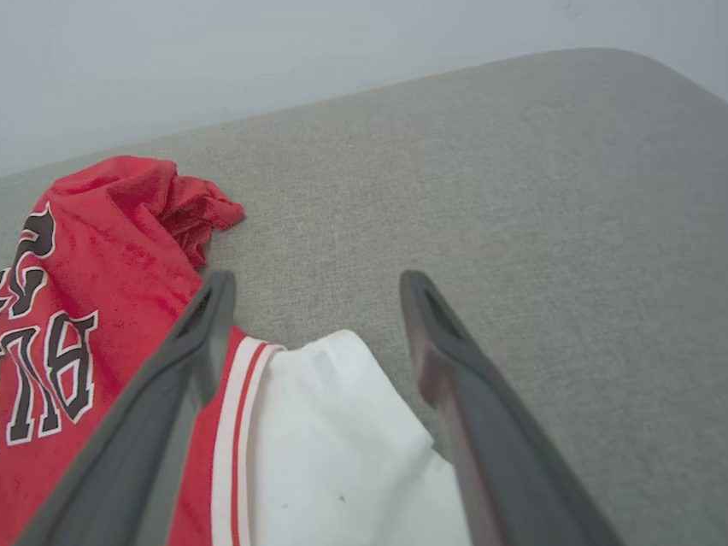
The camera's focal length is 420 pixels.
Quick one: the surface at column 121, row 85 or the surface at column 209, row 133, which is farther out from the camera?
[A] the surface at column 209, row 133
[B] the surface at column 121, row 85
[B] the surface at column 121, row 85
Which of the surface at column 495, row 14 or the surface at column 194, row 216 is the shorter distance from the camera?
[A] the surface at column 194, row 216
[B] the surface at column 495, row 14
[A] the surface at column 194, row 216
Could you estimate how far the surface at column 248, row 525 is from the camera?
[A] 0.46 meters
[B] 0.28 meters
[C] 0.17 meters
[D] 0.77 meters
[C] 0.17 meters
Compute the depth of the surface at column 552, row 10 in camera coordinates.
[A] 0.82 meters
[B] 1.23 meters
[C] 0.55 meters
[C] 0.55 meters
